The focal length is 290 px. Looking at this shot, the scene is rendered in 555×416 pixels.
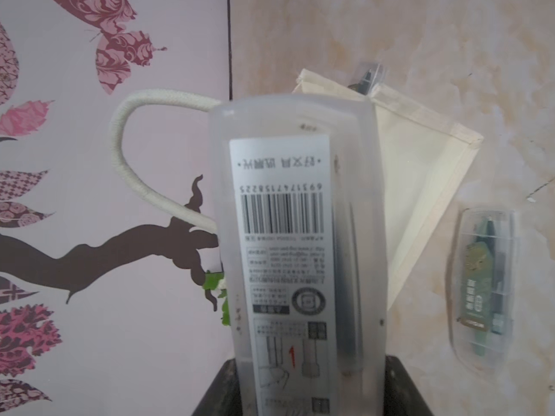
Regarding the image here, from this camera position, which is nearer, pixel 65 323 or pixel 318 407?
pixel 318 407

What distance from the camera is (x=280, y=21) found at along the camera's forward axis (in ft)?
1.569

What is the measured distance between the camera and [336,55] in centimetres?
38.5

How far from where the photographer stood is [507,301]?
0.725 ft

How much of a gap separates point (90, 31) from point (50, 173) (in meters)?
0.237

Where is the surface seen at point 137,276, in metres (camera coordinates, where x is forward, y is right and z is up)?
(0.520, -0.237, -0.111)

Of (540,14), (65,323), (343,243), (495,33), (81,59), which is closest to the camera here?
(343,243)

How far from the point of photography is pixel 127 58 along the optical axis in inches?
21.76

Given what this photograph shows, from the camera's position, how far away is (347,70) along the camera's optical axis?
0.371 m

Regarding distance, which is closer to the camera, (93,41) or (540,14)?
(540,14)

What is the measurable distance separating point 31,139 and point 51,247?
150 mm

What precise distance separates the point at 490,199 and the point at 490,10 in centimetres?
16.3

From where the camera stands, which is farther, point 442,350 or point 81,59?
point 81,59

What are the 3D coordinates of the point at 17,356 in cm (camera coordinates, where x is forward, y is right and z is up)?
(42.3, -34.8, -19.0)

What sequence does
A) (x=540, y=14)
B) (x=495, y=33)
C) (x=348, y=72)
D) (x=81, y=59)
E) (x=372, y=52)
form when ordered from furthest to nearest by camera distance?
(x=81, y=59), (x=348, y=72), (x=372, y=52), (x=495, y=33), (x=540, y=14)

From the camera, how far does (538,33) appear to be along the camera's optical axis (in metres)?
0.222

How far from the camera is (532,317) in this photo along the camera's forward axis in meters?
0.216

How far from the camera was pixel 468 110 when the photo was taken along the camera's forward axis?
10.26 inches

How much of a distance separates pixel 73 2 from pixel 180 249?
1.365 feet

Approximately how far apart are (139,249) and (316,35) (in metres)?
0.436

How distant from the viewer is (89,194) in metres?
0.495

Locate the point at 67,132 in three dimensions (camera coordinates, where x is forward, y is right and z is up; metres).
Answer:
(0.488, -0.323, 0.110)

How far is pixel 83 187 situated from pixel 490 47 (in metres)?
0.567
